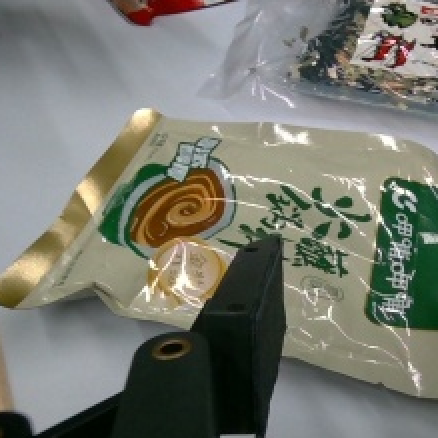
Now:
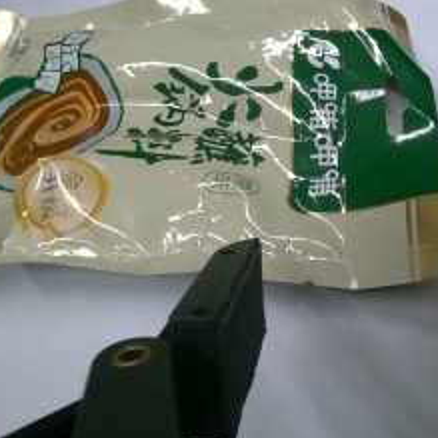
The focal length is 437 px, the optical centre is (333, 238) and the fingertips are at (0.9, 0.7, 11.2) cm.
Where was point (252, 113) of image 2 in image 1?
[342, 233]
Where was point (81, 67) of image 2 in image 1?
[207, 166]
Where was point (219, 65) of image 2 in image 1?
[322, 190]
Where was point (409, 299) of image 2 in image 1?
out of view
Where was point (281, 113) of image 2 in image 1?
[366, 238]
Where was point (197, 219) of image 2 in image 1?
[291, 313]
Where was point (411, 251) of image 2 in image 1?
out of view
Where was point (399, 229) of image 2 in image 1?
out of view
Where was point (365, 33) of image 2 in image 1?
out of view
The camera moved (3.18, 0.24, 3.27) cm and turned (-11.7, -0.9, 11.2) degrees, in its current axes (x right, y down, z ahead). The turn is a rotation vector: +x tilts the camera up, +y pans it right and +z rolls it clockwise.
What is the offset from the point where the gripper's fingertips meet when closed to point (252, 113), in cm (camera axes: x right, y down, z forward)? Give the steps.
Match in image 1: (342, 233)
Lens distortion: small
Without the rotation = (342, 233) rotated by (11.7, 0.9, -11.2) degrees = (339, 140)
Disparity in x = 339 − 252 = 87 px
Pixels from centre = 339 − 333 = 6 px
Depth = (focal length × move right − pixels from centre × move ahead) ÷ disparity = (437 × 3.18 − 6 × 3.27) ÷ 87 = (1389.66 − 19.62) ÷ 87 = 1370.04 ÷ 87 = 15.7 cm
Right of the camera = (x − centre x) × depth ÷ focal length = (252 − 333) × 15.7 ÷ 437 = -2.9 cm
Down from the camera = (y − centre y) × depth ÷ focal length = (113 − 238) × 15.7 ÷ 437 = -4.5 cm
From the fingertips = (right, down, depth) − fingertips = (-2.9, -4.5, 15.7) − (0.9, 0.7, 11.2) = (-3.8, -5.2, 4.5) cm
If I closed now, would that point be between the fingertips? no
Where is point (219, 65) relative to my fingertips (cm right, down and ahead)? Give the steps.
Match in image 1: (322, 190)
Lens distortion: small
Without the rotation = (322, 190) rotated by (11.7, 0.9, -11.2) degrees = (310, 99)
Disparity in x = 310 − 219 = 91 px
Pixels from centre = 310 − 333 = -23 px
Depth = (focal length × move right − pixels from centre × move ahead) ÷ disparity = (437 × 3.18 − (-23) × 3.27) ÷ 91 = (1389.66 − (-75.21)) ÷ 91 = 1464.87 ÷ 91 = 16.1 cm
Right of the camera = (x − centre x) × depth ÷ focal length = (219 − 333) × 16.1 ÷ 437 = -4.2 cm
Down from the camera = (y − centre y) × depth ÷ focal length = (65 − 238) × 16.1 ÷ 437 = -6.4 cm
From the fingertips = (right, down, depth) − fingertips = (-4.2, -6.4, 16.1) − (0.9, 0.7, 11.2) = (-5.1, -7.1, 4.9) cm
If I closed now, would that point be between the fingertips? no
